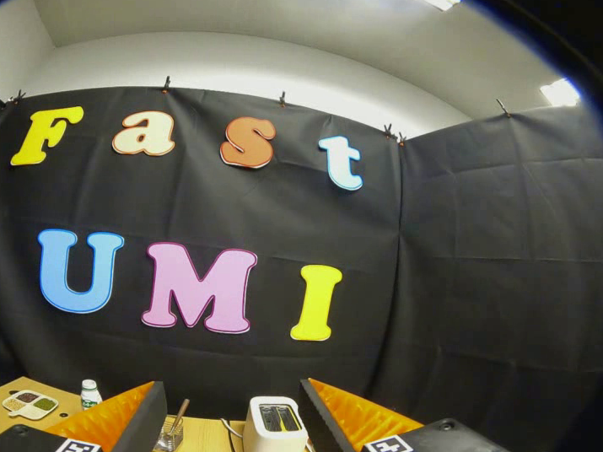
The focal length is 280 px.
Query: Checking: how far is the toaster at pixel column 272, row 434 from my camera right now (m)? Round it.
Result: It's roughly 0.40 meters from the lens.
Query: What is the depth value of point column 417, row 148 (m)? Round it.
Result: About 1.31 meters.
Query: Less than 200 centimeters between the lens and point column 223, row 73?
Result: yes
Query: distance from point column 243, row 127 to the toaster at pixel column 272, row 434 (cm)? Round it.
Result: Approximately 117 centimeters.
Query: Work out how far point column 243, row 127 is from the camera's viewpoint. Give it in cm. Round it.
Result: That's 105 centimeters.
